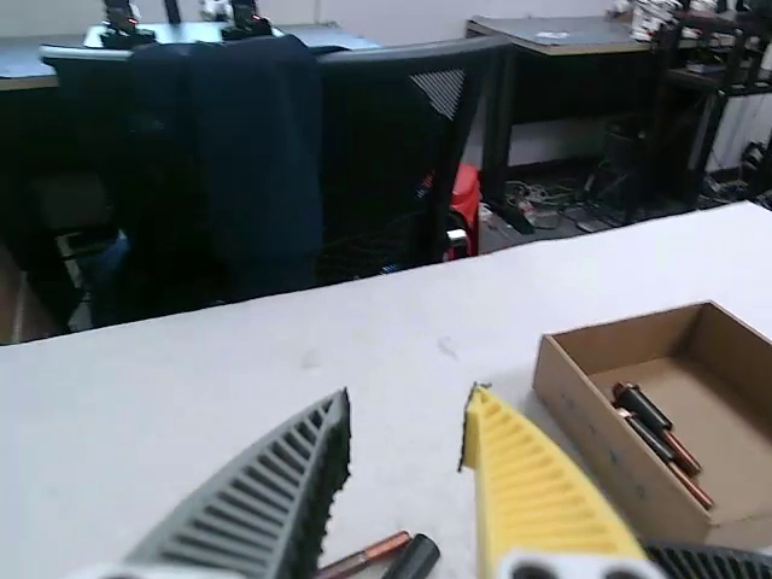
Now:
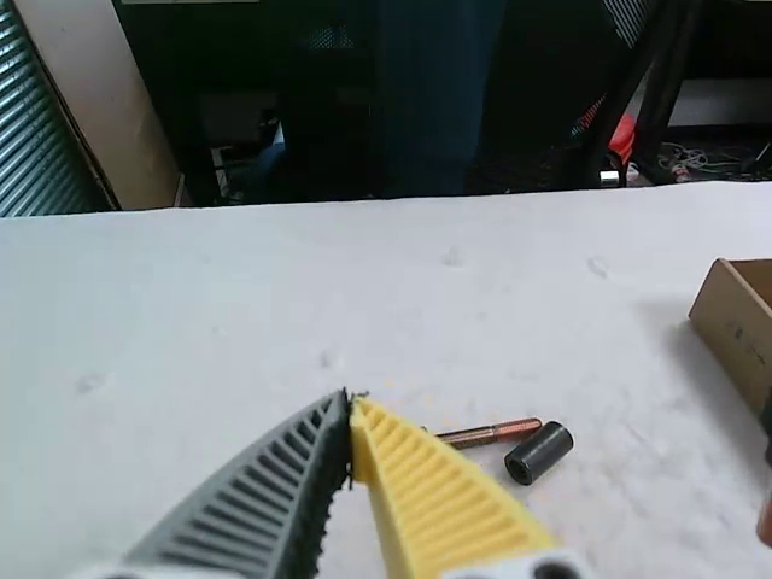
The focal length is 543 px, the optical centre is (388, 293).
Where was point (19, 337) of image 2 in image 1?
out of view
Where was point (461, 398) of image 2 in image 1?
hidden
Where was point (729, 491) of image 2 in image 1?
hidden
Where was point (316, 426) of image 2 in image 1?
on the gripper
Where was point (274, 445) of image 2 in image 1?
on the gripper
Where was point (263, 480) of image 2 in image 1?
on the gripper
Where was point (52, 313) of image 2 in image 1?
out of view
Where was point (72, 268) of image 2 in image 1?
out of view
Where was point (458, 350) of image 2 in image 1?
hidden
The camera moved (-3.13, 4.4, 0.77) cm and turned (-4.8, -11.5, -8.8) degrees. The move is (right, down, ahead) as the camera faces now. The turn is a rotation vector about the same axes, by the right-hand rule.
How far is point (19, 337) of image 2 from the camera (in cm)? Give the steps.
In image 1: out of view, so can't triangulate
Depth by eye: about 38.2 cm
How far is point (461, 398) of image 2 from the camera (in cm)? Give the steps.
In image 1: hidden, so can't triangulate
Depth by eye: about 32.7 cm
